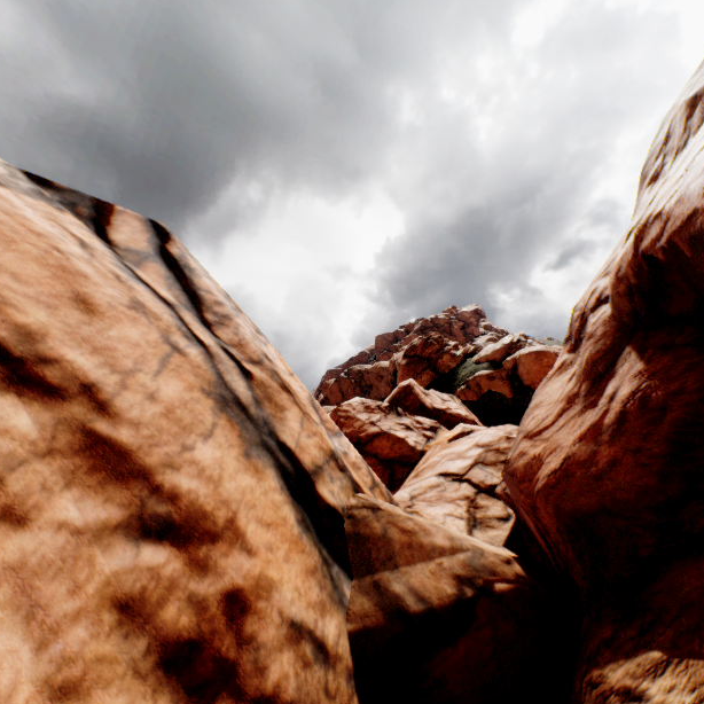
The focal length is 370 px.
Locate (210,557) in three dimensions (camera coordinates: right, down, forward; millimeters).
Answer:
(-1842, 2689, 4782)

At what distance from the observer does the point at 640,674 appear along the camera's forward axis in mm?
4288

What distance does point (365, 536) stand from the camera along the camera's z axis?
7664 mm

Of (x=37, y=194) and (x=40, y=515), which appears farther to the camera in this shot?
(x=37, y=194)

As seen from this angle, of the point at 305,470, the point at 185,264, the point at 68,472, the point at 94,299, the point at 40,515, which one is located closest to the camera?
the point at 40,515

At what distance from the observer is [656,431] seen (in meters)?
5.44

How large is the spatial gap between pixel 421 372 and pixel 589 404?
2233 inches

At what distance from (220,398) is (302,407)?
2997 millimetres

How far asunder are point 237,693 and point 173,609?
1.20 meters

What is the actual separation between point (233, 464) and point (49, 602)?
121 inches

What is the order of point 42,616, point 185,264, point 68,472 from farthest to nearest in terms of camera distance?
1. point 185,264
2. point 68,472
3. point 42,616

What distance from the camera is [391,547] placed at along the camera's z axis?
24.4ft

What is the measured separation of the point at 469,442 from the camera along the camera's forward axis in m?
16.0

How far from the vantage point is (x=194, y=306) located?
8601 millimetres

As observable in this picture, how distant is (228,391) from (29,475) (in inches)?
147

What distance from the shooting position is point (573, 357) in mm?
10184

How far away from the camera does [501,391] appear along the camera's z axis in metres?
45.2

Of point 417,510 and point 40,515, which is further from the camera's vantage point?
point 417,510

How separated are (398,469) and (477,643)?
1430 centimetres

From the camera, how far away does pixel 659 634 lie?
4482 millimetres

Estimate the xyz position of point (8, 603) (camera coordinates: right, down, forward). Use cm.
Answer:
(-268, 197, 287)

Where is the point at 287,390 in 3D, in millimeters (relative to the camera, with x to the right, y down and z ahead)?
(-1652, 996, 9398)

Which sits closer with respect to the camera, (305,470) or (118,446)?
(118,446)
